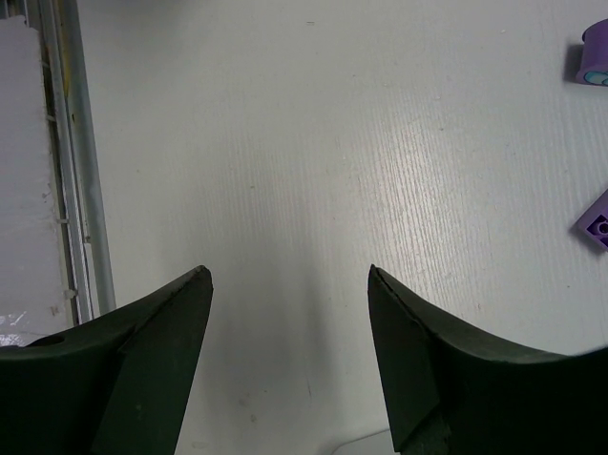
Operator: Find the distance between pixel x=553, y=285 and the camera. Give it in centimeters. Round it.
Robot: 28 centimeters.
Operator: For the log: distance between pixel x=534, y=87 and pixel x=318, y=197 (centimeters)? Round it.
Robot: 19 centimeters.
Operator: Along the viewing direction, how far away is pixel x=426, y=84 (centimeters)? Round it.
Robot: 30 centimeters.
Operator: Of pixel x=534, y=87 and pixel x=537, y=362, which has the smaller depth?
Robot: Pixel x=537, y=362.
